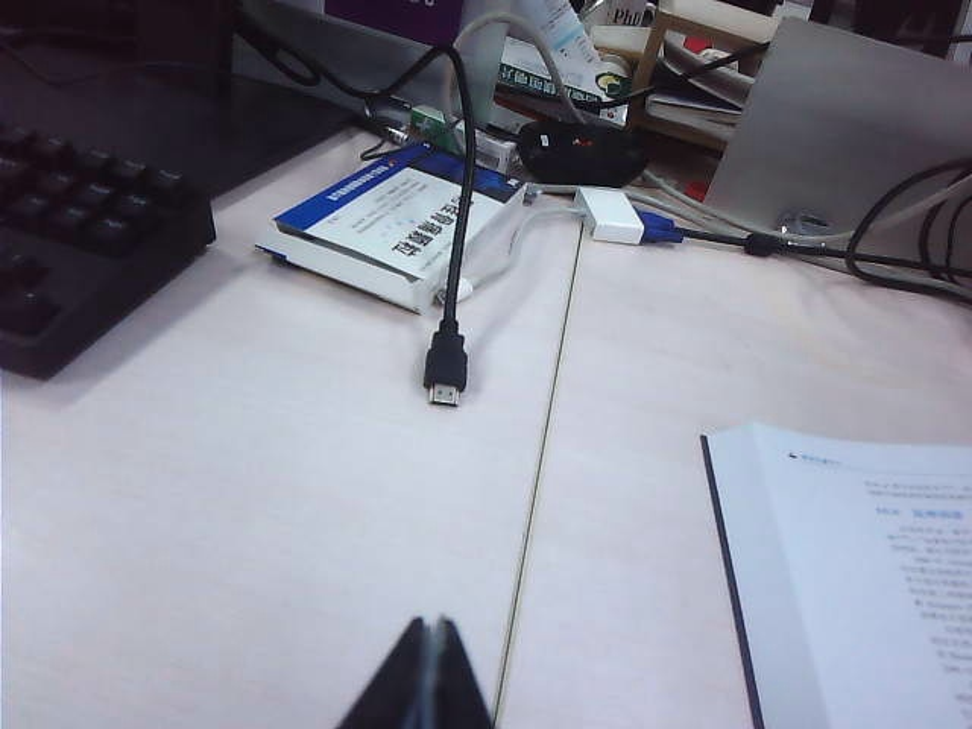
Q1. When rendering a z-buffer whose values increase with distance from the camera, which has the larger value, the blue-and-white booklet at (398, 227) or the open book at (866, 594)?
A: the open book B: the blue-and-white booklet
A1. B

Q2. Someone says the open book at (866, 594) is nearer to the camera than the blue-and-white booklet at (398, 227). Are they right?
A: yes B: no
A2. A

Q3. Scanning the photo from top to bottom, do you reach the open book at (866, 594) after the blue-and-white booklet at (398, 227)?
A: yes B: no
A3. A

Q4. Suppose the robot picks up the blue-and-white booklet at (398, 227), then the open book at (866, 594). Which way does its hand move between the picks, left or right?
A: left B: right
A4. B

